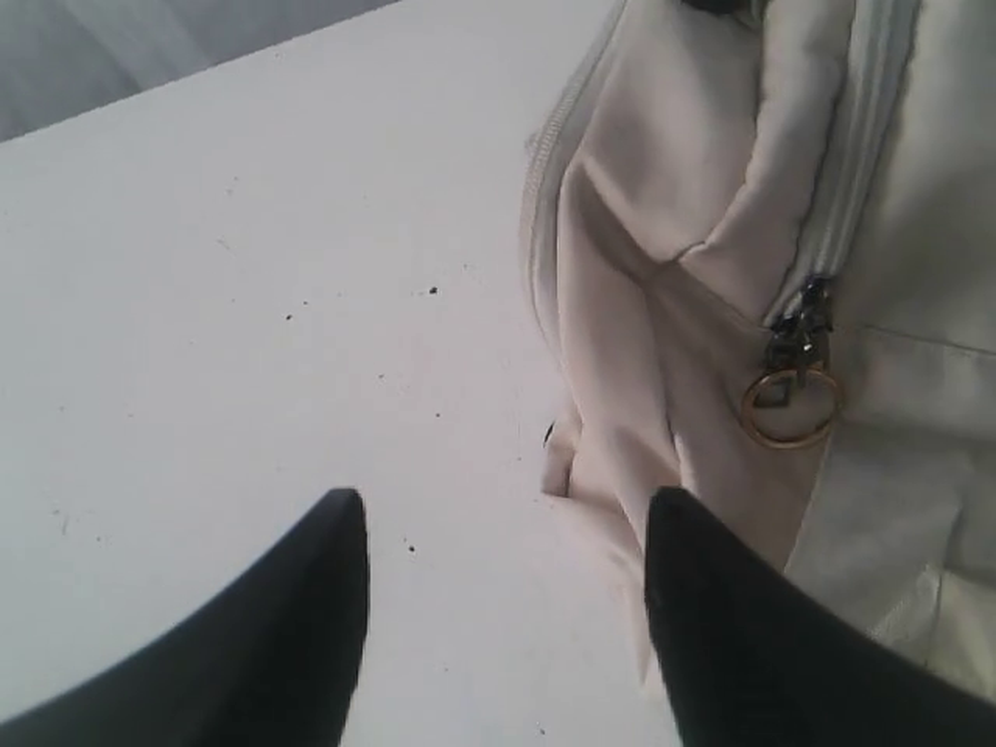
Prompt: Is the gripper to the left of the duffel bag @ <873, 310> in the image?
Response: Yes

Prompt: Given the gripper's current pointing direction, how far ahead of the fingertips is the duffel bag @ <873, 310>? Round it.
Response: 11 cm or so.

